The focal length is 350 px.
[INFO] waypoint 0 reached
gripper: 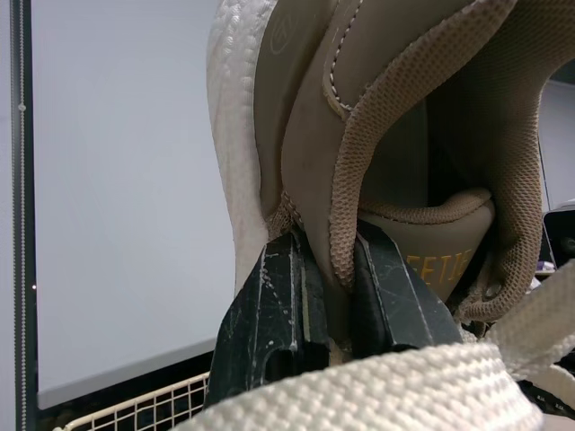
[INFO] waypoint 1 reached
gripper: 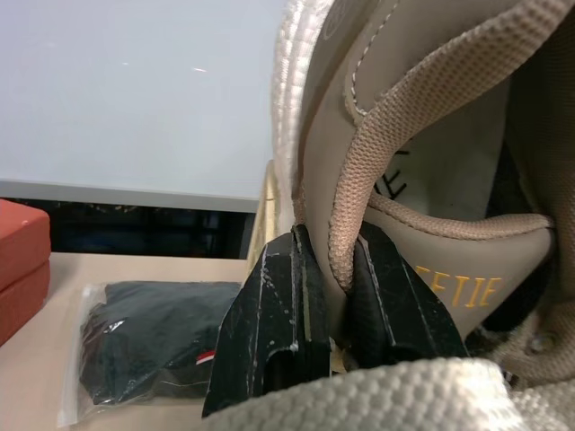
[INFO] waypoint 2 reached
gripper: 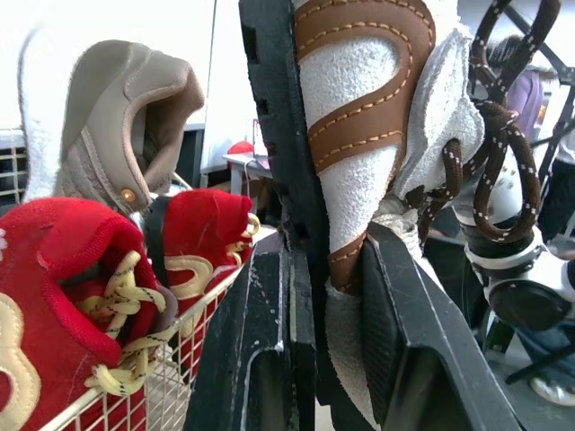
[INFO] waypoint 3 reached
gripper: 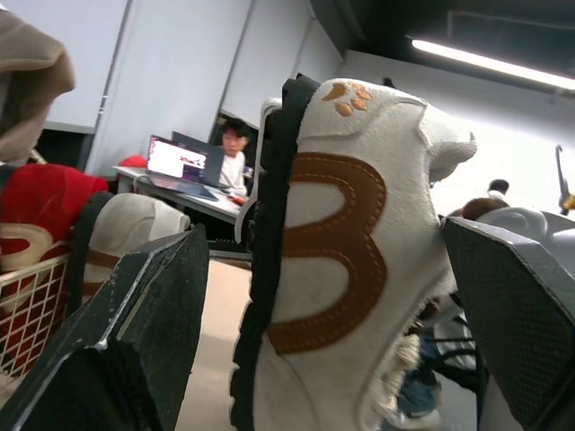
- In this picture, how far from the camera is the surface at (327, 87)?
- ~0.121 m.
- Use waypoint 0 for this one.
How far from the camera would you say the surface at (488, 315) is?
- ~0.101 m.
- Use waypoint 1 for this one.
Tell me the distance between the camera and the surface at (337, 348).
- ~0.074 m.
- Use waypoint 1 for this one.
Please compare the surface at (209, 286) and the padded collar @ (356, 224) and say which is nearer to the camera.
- The padded collar @ (356, 224).
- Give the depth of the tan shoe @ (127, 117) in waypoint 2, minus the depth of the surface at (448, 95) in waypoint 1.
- 0.157 m.
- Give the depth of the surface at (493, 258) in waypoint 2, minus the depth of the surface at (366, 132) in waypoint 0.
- 0.239 m.
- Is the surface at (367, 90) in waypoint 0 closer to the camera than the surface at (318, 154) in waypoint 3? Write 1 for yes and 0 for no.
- 1
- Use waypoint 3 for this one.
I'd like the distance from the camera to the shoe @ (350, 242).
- ~0.101 m.
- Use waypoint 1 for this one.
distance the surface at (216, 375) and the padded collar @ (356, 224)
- ~0.038 m.
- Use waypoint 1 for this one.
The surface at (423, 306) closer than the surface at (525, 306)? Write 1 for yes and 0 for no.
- 1
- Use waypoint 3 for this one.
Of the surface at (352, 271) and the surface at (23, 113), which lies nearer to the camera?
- The surface at (352, 271).
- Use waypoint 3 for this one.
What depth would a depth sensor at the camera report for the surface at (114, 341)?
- ~0.055 m.
